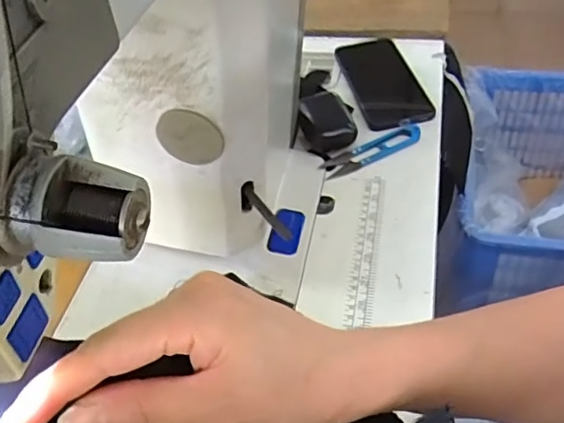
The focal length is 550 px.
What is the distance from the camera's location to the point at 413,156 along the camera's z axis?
0.59m

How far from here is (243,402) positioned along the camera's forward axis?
8.51 inches

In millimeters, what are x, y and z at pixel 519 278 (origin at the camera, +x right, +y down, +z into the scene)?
(343, 96, 772)

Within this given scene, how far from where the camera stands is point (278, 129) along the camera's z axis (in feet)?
2.21

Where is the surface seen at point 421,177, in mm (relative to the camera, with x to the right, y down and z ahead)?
(146, -36, 572)

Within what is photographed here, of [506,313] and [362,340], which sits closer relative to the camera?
[362,340]

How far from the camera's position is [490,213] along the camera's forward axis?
104.6 centimetres

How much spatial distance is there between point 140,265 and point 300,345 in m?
0.29

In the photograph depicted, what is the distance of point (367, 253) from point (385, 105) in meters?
0.22

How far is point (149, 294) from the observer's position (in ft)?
1.52

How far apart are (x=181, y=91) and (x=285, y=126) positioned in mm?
325

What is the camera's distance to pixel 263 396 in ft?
0.71

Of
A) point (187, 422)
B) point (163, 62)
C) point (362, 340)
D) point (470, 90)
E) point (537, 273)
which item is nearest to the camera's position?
point (187, 422)

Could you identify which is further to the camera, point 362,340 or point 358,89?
point 358,89

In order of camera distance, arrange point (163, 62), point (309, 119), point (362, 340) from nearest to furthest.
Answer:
point (362, 340), point (163, 62), point (309, 119)

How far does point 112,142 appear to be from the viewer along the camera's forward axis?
16.35 inches

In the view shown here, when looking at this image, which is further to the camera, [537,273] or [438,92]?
[537,273]

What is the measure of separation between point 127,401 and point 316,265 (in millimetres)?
292

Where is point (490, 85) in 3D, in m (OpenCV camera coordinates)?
(0.412, -0.249, 1.074)

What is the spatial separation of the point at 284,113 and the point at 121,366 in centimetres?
49.8

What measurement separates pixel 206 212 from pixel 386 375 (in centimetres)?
25.1

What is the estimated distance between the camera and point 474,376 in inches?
10.62

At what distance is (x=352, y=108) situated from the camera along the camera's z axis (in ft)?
2.11
